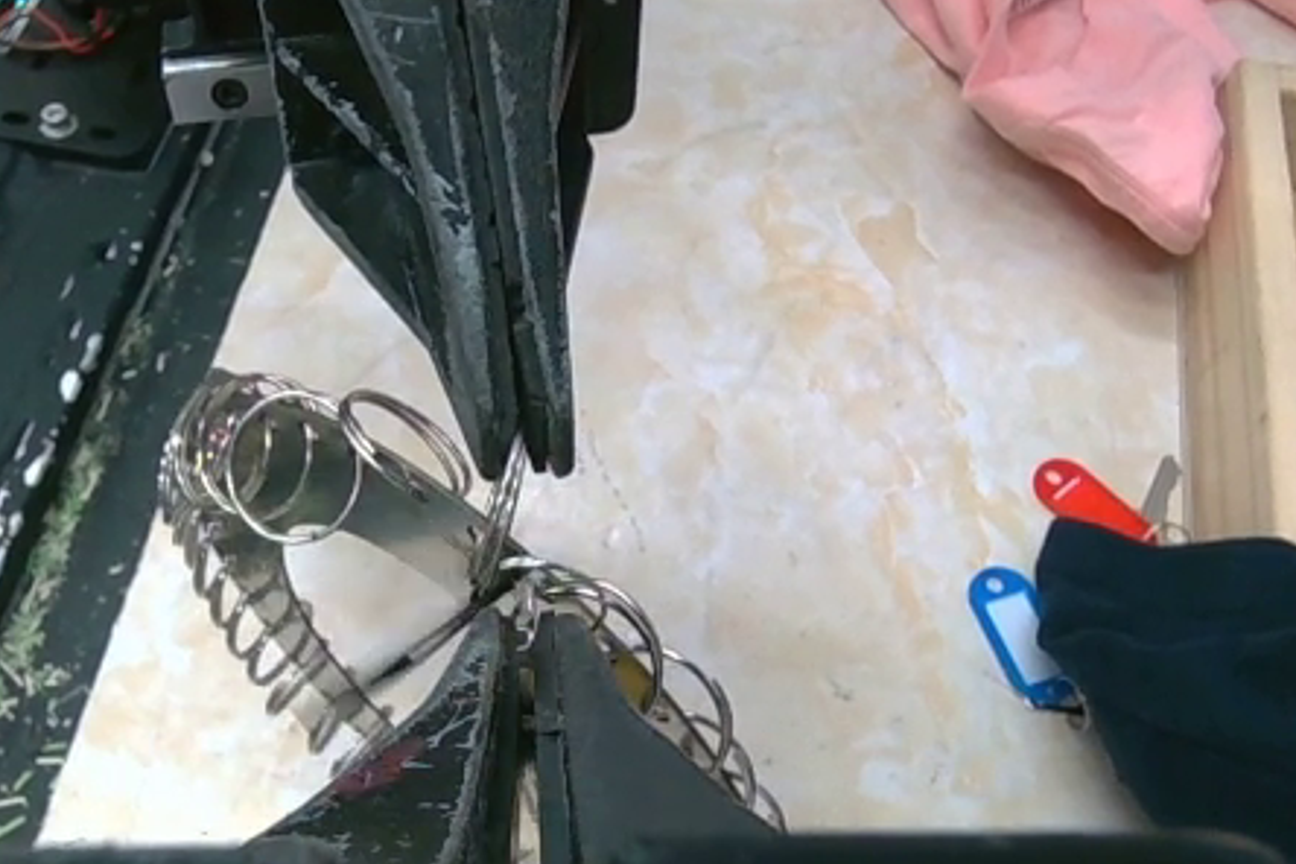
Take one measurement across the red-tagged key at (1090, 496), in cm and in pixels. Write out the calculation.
Real span ≈ 3.7 cm
Edges: (1033, 478), (1136, 511)
Apparent span = √((1136 - 1033)² + (511 - 478)²) = 108 px
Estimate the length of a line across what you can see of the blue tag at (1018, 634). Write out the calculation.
Real span ≈ 5.0 cm
Edges: (991, 567), (1048, 708)
Apparent span = √((1048 - 991)² + (708 - 567)²) = 152 px
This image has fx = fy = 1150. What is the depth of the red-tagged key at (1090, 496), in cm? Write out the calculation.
Depth = focal length · real span / apparent span = 1150 · 3.7 / 108 = 39.4 cm
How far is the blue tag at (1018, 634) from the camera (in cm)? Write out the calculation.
Depth = focal length · real span / apparent span = 1150 · 5.0 / 152 = 37.8 cm
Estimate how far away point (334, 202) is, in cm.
18.2
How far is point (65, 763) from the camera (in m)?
0.340
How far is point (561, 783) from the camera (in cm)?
9.1
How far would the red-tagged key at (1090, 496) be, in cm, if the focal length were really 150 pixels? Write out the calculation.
Depth = focal length · real span / apparent span = 150 · 3.7 / 108 = 5.1 cm
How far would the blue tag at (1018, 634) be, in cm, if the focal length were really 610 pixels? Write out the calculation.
Depth = focal length · real span / apparent span = 610 · 5.0 / 152 = 20.1 cm
